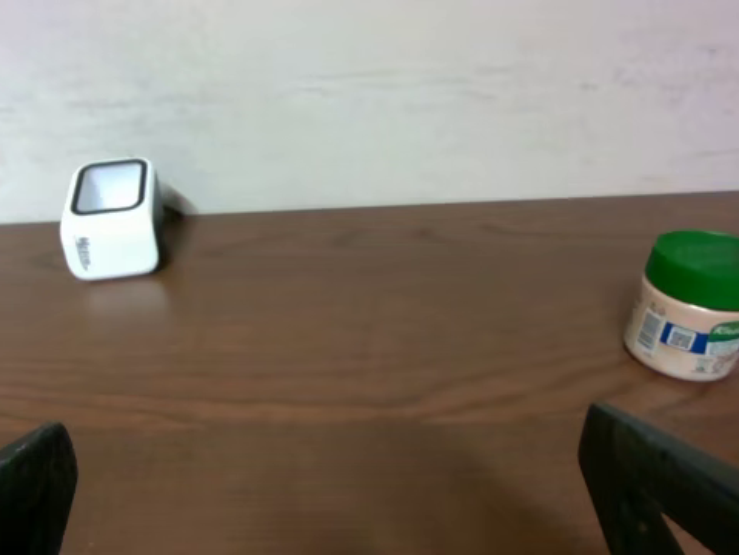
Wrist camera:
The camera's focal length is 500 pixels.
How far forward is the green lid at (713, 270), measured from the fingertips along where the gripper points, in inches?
~8.1 in

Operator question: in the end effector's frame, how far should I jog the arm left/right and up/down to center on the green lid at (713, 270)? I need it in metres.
right by 0.240 m; down by 0.051 m

